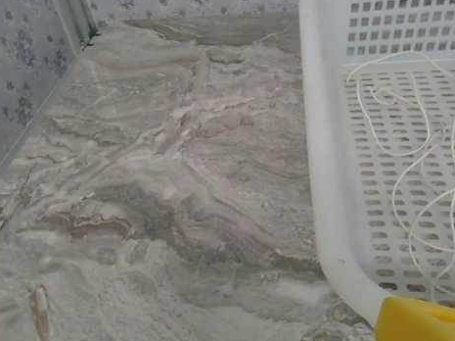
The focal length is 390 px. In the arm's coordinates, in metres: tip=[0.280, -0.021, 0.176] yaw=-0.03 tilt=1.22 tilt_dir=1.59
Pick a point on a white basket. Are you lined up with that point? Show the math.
White basket: at (380, 2)
Going straight down, the gripper lands: below the picture
Offset right in the picture ≈ 0.176 m
Offset up in the picture ≈ 0.326 m
Picture right, in the arm's axes = (cos(yaw), sin(yaw)) = (cos(-0.03), sin(-0.03)) = (1.000, -0.030)
Picture up, in the arm's axes = (-sin(yaw), cos(yaw)) = (0.030, 1.000)
Move = offset right × picture right + offset up × picture up = 0.176 × (1.000, -0.030) + 0.326 × (0.030, 1.000) = (0.186, 0.321) m
New position = tip + move = (0.280, -0.021) + (0.186, 0.321) = (0.466, 0.300) m
Distance to move = √(0.186² + 0.321²) = 0.371 m
Lined up (within 0.02 m)? 0.371 ≥ 0.02, so no
